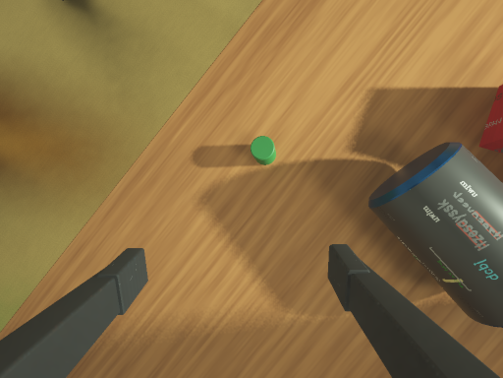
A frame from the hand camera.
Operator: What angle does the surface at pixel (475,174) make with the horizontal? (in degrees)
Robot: 24°.
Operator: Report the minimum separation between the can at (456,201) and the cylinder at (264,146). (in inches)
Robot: 3.4 inches.
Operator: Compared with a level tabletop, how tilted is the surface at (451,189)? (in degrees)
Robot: 4°.
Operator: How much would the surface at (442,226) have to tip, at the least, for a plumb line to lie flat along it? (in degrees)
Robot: 57°.
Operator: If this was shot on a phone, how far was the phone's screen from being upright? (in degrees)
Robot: 80°.
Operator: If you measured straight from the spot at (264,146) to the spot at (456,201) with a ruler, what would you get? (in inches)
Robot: 5.5 inches.
